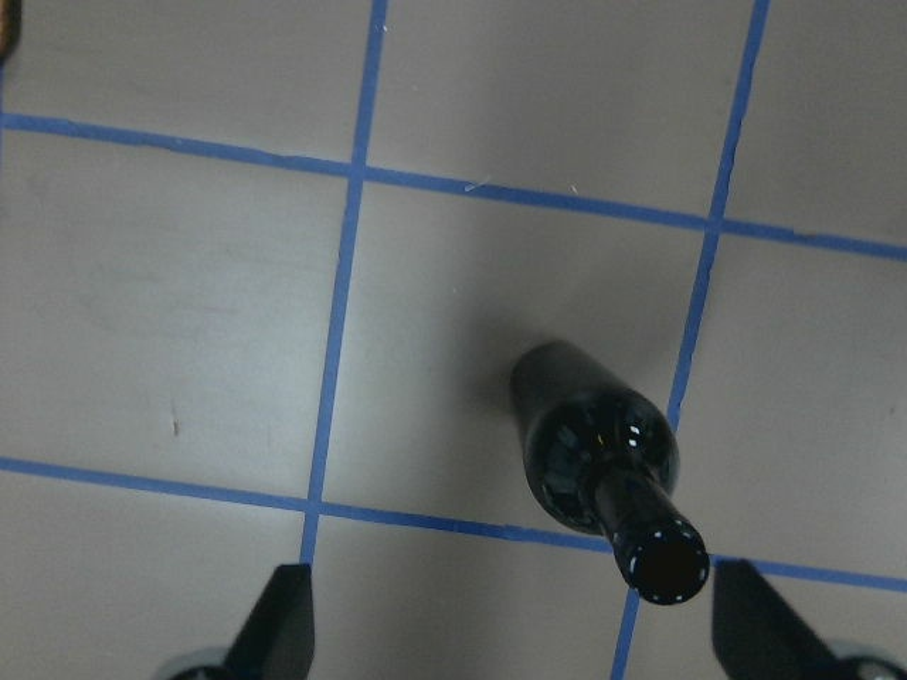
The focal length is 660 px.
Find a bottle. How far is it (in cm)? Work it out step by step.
Position in the image: (600, 446)
Edges: (564, 525), (662, 415)
Apparent size = sqrt((662 - 564)^2 + (525 - 415)^2) = 147 px
True size ≈ 6.8 cm
Depth = focal length * true size / apparent size = 660 * 6.8 / 147 = 30.5 cm
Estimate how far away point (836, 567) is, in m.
0.481
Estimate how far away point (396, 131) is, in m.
0.431
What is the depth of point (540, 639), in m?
0.489
